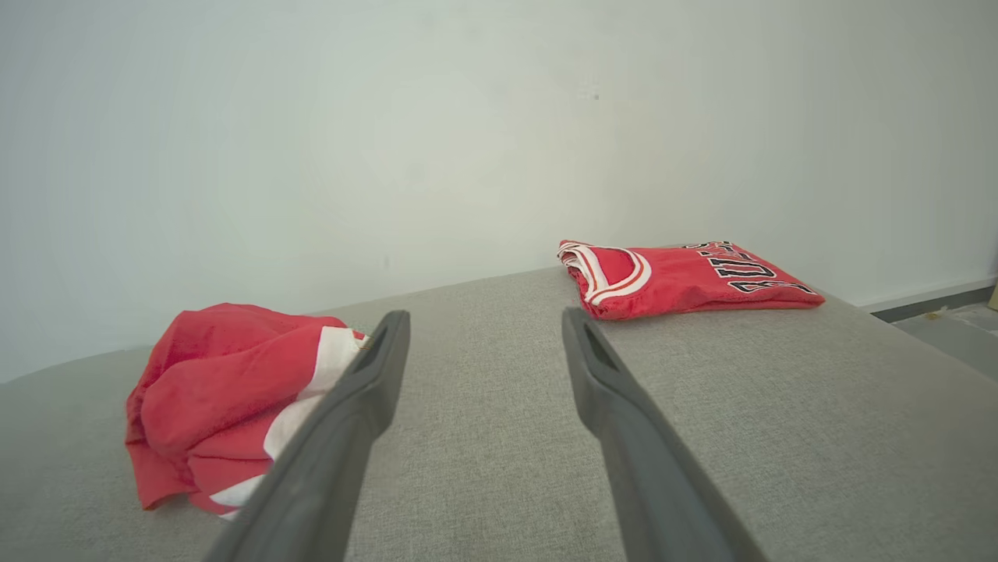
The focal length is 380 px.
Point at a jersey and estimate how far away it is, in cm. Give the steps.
Location: (686, 276)
Endpoints: (574, 280), (800, 281)
Apparent size = sqrt((800 - 574)^2 + (281 - 280)^2) = 226 px
True size ≈ 21.0 cm
Depth = focal length * true size / apparent size = 380 * 21.0 / 226 = 35.3 cm
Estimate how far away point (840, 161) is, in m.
0.649
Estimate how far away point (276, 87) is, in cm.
53.4
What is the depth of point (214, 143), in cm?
55.4
